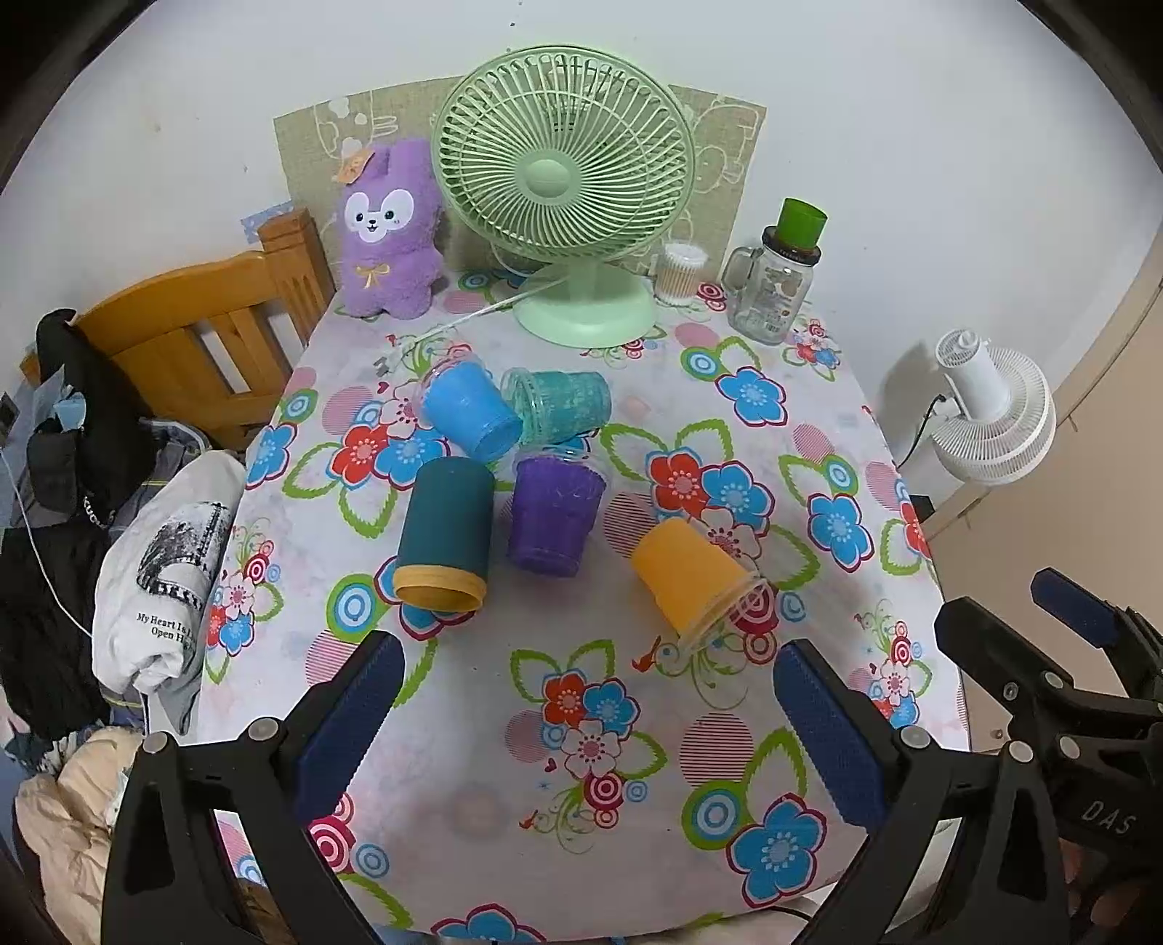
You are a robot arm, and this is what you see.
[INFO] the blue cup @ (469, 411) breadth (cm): 6
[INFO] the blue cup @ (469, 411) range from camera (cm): 35
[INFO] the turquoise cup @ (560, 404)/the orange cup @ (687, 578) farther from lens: turquoise cup
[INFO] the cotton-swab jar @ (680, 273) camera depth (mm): 491
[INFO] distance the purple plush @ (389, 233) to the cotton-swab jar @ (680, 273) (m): 0.35
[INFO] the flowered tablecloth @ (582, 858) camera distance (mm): 238
